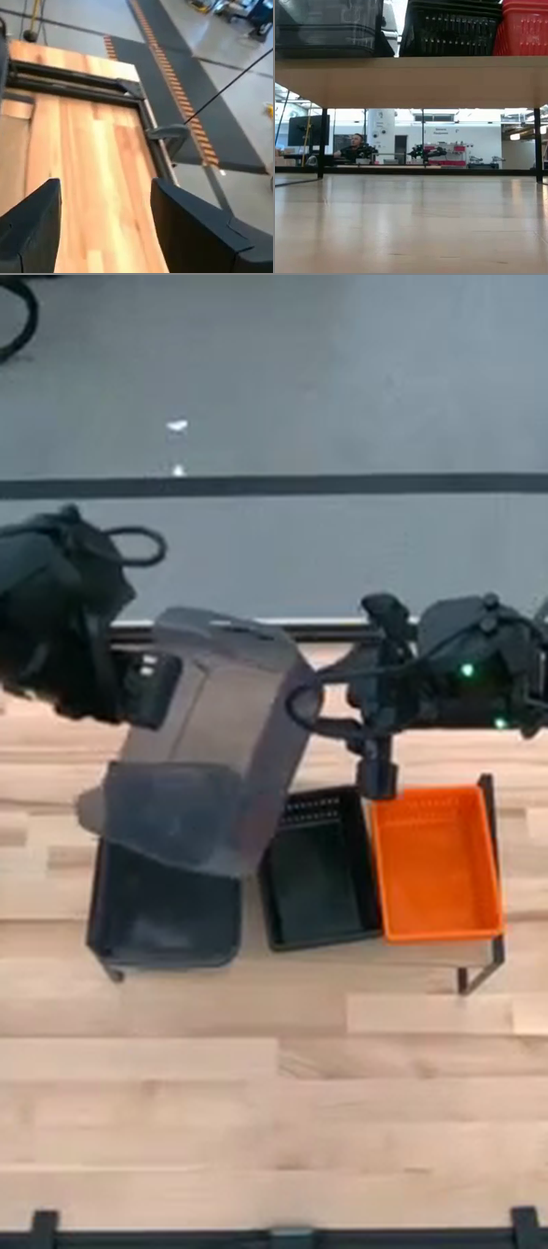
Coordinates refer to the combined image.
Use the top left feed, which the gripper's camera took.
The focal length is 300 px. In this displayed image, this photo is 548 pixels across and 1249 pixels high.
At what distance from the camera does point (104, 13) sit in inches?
135.63

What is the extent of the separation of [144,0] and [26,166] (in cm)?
424.1

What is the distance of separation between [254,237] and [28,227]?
0.163 feet

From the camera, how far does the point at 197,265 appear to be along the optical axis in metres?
0.080

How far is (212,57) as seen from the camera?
3715mm

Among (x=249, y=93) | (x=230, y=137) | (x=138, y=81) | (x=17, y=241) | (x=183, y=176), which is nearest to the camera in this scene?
(x=17, y=241)

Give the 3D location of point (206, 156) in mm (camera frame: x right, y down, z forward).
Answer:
(479, 138, 2279)

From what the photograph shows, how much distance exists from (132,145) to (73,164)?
0.480 ft

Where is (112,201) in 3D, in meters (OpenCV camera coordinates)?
(-0.041, 0.108, 0.505)

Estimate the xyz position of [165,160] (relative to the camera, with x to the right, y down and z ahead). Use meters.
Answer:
(0.053, 0.047, 0.617)

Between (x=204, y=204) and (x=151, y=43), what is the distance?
3.390m

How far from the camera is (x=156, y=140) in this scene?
65.2 cm

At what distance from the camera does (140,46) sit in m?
3.166

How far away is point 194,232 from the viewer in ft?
0.268

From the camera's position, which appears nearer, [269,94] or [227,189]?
[227,189]

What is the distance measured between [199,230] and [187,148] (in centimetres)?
219.7

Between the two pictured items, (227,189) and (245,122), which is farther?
(245,122)

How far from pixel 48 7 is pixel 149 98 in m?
1.497

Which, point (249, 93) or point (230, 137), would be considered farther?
point (249, 93)

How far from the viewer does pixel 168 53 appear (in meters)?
3.311

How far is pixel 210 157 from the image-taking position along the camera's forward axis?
2.287 meters

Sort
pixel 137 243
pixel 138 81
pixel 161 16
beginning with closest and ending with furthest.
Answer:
pixel 137 243
pixel 138 81
pixel 161 16

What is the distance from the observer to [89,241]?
1.435ft
